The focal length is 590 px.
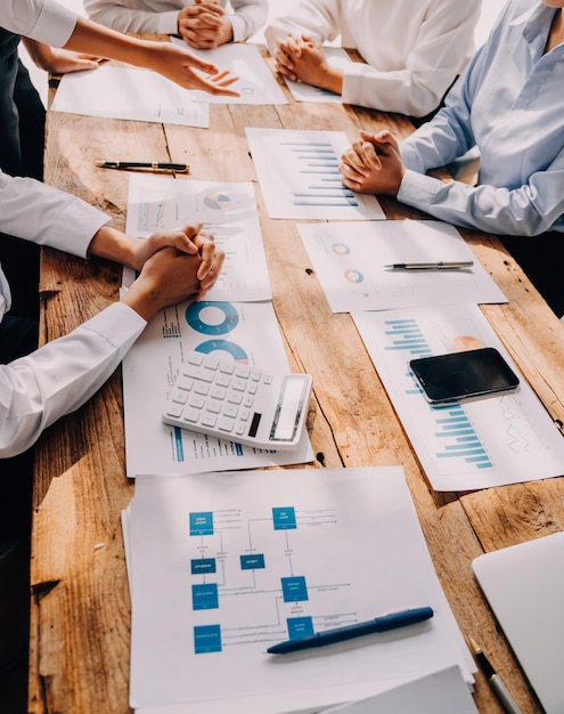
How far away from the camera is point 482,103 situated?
143 cm

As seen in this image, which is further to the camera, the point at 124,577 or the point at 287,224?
the point at 287,224

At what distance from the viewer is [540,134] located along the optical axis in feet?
4.22

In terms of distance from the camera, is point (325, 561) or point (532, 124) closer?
point (325, 561)

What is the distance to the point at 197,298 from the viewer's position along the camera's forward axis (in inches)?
37.9

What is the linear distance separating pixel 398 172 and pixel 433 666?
3.11 feet

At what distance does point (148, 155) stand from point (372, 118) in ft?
2.01

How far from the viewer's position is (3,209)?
3.36ft

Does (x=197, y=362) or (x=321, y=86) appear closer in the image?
(x=197, y=362)

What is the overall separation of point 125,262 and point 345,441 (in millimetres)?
483

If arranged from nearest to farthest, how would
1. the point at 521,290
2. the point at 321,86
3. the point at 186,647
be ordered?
1. the point at 186,647
2. the point at 521,290
3. the point at 321,86

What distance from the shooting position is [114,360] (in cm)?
82

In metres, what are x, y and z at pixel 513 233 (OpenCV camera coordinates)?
(0.49, -0.26, 1.25)

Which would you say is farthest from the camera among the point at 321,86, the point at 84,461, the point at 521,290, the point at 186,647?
the point at 321,86

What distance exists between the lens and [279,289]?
3.30 feet

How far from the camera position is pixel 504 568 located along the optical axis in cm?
70

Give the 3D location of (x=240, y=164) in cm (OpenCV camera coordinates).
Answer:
(-9, -41, 125)

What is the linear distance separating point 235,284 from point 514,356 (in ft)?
1.57

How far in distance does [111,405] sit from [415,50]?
4.23 ft

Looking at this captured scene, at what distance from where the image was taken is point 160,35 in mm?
1597

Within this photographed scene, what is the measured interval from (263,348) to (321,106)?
0.86 meters

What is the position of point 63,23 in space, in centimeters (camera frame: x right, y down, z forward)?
(-45, -68, 121)

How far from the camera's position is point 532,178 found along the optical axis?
4.17ft
